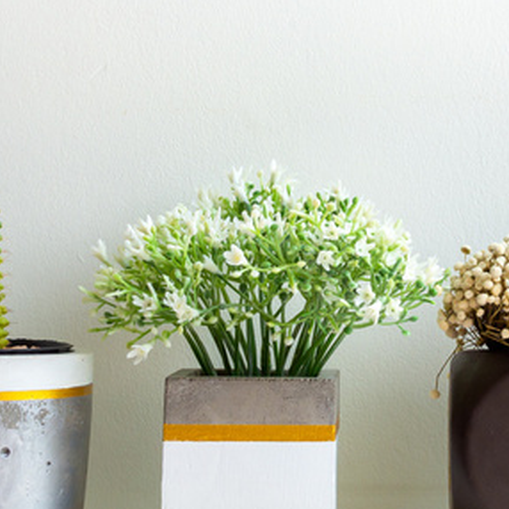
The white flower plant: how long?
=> 174 millimeters
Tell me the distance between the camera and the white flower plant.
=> 904 millimeters
